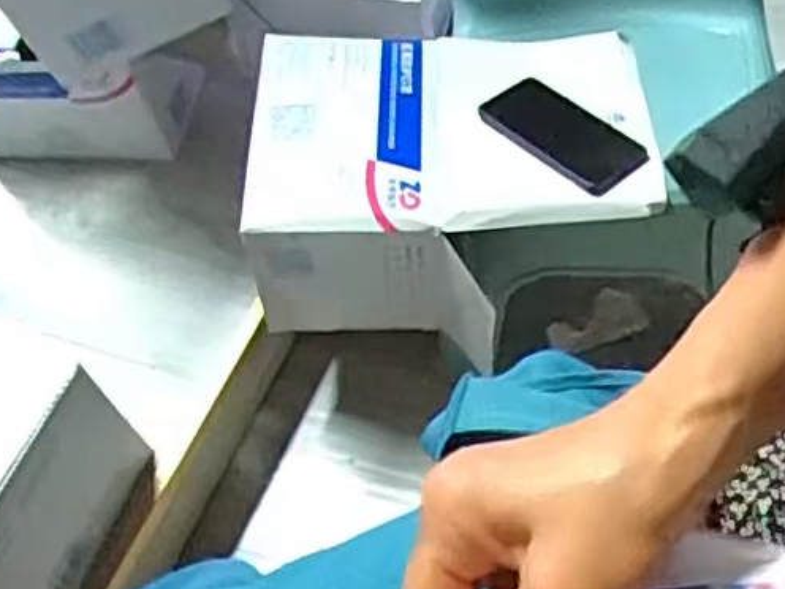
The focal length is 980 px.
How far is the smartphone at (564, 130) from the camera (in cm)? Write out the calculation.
Edge pixels: (500, 92), (627, 178)
True size parallel to the image plane ≈ 14.3 cm
Size in pixels = sqrt((627 - 500)^2 + (178 - 92)^2) = 153 px
Distance = focal length * true size / size in pixels = 980 * 14.3 / 153 = 91.6 cm
